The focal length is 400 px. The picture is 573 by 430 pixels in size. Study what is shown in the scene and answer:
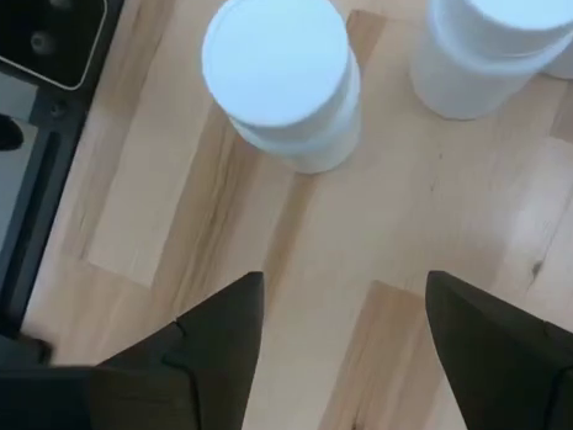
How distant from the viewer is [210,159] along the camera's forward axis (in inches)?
6.74

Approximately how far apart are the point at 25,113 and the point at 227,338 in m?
0.167

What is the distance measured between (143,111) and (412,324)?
144 millimetres

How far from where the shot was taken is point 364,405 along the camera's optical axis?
0.158 meters

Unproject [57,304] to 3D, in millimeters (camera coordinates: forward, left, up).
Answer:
(184, 103, -41)

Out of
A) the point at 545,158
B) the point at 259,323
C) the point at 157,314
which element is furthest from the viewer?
the point at 157,314

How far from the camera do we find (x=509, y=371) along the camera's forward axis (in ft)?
0.221

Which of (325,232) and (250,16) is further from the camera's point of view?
(325,232)

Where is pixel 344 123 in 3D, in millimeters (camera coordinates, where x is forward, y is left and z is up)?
(112, -16, 26)

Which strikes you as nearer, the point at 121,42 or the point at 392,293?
the point at 392,293

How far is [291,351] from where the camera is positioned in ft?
0.538

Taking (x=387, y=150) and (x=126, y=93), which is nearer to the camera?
(x=387, y=150)

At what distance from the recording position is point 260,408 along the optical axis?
167 millimetres

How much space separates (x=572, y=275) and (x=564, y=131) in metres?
0.054

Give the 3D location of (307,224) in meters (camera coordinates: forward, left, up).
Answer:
(0.163, -0.009, -0.004)

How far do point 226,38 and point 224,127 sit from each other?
0.074 m

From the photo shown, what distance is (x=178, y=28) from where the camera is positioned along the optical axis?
0.175 meters

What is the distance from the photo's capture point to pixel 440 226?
0.502 feet

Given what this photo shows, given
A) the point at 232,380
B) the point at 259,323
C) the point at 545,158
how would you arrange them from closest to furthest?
the point at 232,380 → the point at 259,323 → the point at 545,158

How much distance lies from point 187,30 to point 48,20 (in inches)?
2.03

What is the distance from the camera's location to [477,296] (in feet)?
0.281

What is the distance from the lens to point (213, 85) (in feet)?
0.320

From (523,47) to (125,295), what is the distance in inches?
6.72
